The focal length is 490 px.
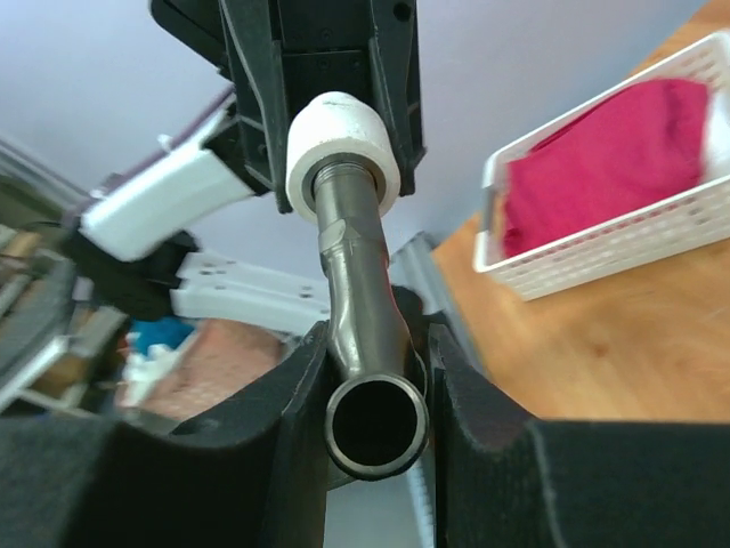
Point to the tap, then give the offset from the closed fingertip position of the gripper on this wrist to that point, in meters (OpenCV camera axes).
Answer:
(365, 309), offset (-0.006, -0.010, -0.029)

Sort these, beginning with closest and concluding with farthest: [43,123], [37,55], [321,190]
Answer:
[321,190] → [37,55] → [43,123]

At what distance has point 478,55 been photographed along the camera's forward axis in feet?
2.230

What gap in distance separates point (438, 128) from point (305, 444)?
0.713m

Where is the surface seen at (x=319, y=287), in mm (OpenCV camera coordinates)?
(-47, 14, 534)

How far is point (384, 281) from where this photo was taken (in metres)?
0.130

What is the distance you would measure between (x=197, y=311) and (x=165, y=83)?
336 mm

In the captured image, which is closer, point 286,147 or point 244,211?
point 286,147

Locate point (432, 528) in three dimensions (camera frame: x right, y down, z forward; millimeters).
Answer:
(69, 256, 489)

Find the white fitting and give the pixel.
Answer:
(342,142)

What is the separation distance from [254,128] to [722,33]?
50.0 centimetres

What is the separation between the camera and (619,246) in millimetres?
459

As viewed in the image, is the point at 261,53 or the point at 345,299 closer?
the point at 345,299

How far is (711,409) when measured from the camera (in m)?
0.360

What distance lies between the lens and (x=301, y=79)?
8.87 inches

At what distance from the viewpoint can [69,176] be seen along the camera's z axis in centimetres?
72.6

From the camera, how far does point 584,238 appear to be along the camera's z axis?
45.9 cm

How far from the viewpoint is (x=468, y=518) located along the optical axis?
0.057 metres

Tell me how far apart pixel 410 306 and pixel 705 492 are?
0.503 meters
